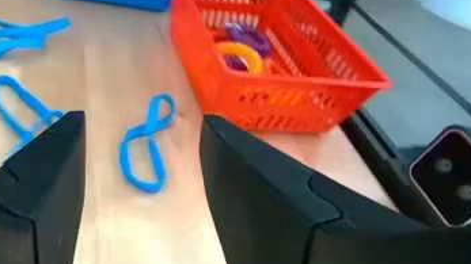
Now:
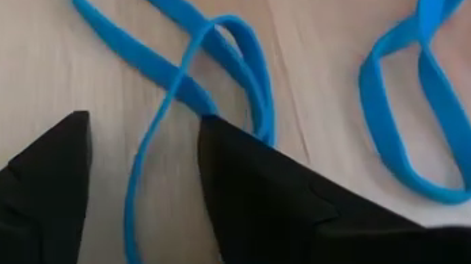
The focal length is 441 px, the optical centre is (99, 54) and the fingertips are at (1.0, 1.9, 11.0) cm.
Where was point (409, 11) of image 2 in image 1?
[146, 124]
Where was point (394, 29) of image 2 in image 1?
[136, 127]
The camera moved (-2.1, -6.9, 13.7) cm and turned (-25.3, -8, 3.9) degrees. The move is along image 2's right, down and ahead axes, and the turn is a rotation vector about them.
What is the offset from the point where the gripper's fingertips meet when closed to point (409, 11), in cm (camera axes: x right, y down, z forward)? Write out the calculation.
Same point in image 1: (146, 124)
Lens distortion: small
With the camera's turn undone = (146, 124) rotated by (25.3, 8, -3.9) degrees = (211, -82)
Disparity in x = 211 − 409 = -198 px
Pixels from centre = 211 − 99 = 112 px
Depth = (focal length × move right − pixels from centre × move ahead) / disparity = (441 × (-2.1) − 112 × 13.7) / (-198) = (-926.1 − 1534.4) / (-198) = -2460.5 / (-198) = 12.4 cm
Right of the camera = (x − centre x) × depth / focal length = (409 − 99) × 12.4 / 441 = 8.7 cm
Down from the camera = (y − centre y) × depth / focal length = (11 − 54) × 12.4 / 441 = -1.2 cm
From the fingertips = (right, down, depth) − fingertips = (8.7, -1.2, 12.4) − (1.0, 1.9, 11.0) = (7.7, -3.1, 1.4) cm
Between the fingers? no
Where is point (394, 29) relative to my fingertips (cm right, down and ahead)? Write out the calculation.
Same point in image 1: (136, 127)
Lens distortion: small
With the camera's turn undone = (136, 127) rotated by (25.3, 8, -3.9) degrees = (200, -78)
Disparity in x = 200 − 394 = -194 px
Pixels from centre = 200 − 99 = 101 px
Depth = (focal length × move right − pixels from centre × move ahead) / disparity = (441 × (-2.1) − 101 × 13.7) / (-194) = (-926.1 − 1383.7) / (-194) = -2309.8 / (-194) = 11.9 cm
Right of the camera = (x − centre x) × depth / focal length = (394 − 99) × 11.9 / 441 = 8.0 cm
Down from the camera = (y − centre y) × depth / focal length = (29 − 54) × 11.9 / 441 = -0.7 cm
From the fingertips = (right, down, depth) − fingertips = (8.0, -0.7, 11.9) − (1.0, 1.9, 11.0) = (7.0, -2.6, 0.9) cm
Between the fingers? no
